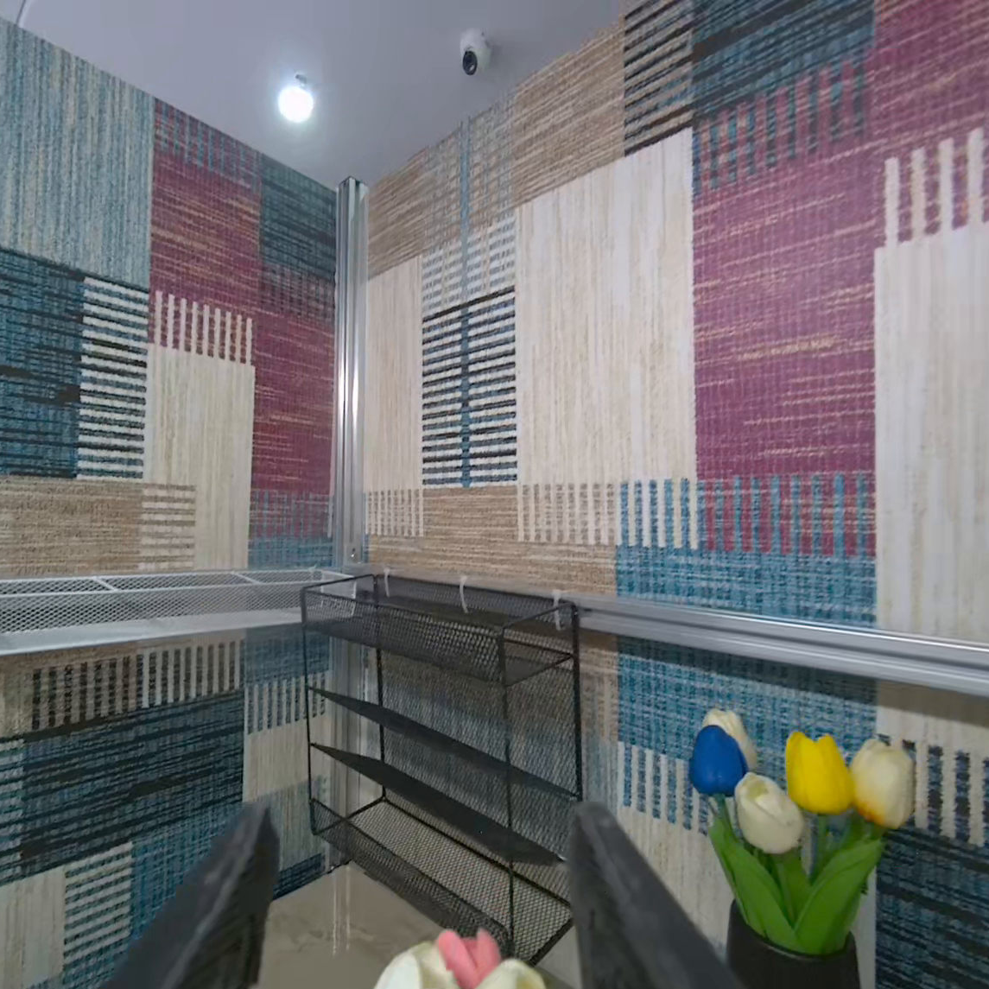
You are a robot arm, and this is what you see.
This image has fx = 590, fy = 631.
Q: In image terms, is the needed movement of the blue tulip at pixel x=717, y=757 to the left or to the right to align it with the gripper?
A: Left.
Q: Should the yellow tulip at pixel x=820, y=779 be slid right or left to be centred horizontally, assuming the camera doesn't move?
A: Left.
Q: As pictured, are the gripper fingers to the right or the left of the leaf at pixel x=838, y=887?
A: Left.
